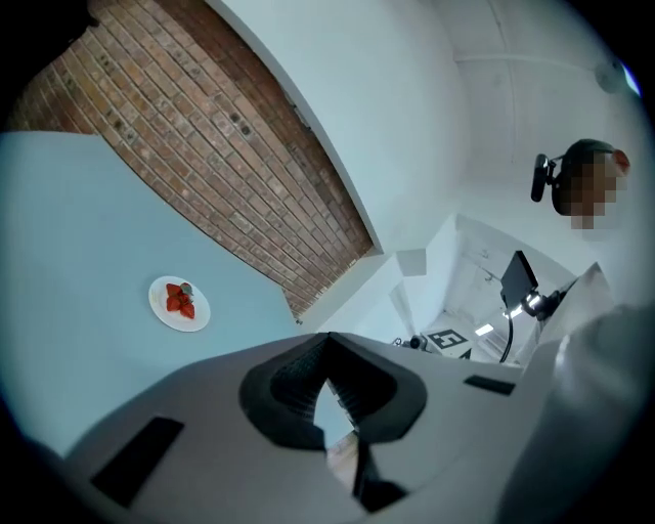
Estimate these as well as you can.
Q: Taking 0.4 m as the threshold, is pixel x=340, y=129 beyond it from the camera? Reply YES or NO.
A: YES
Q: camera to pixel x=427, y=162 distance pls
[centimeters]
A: 86.9 cm or so.
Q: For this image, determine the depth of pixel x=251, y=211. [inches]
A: I'd say 25.5 in.
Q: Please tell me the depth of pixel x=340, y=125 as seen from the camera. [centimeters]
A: Close to 52.0 cm.
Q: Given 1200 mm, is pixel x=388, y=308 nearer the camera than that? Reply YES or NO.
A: NO
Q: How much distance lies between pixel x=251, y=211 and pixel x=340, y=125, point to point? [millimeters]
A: Close to 538 mm.
